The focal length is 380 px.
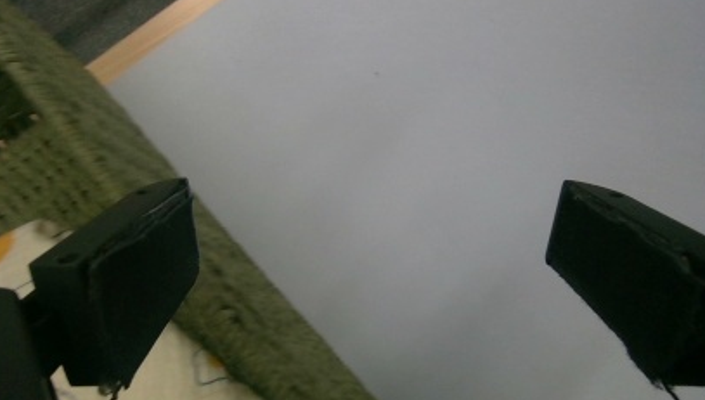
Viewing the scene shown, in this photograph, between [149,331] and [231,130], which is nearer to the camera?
[149,331]

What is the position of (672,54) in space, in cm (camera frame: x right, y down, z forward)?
(22.2, -10.1, 26.2)

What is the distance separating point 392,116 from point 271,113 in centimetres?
8.5

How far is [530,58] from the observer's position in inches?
10.50

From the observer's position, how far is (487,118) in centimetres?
25.7

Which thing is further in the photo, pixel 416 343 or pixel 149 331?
pixel 416 343

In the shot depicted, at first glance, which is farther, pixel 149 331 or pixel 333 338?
pixel 333 338

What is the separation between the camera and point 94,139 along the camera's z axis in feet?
0.498

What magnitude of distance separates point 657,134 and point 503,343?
173 millimetres

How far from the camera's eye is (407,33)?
0.275 m

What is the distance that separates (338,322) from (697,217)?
232mm

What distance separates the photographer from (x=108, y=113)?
0.212m

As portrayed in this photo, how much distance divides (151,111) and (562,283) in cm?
29.7

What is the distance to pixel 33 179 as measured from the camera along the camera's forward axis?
0.251 meters

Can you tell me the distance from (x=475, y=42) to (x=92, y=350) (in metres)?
0.285

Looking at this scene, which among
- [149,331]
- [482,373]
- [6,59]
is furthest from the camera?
[482,373]

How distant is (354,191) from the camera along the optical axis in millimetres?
247

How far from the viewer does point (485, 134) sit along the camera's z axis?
0.254 metres

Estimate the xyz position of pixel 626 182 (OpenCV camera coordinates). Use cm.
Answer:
(17.6, -1.1, 24.2)

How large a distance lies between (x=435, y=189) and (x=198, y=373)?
174 millimetres

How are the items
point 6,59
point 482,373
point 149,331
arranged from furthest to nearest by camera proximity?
point 482,373 > point 6,59 > point 149,331

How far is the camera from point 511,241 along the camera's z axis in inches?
9.28

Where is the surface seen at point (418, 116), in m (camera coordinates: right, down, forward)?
(0.045, -0.057, 0.259)
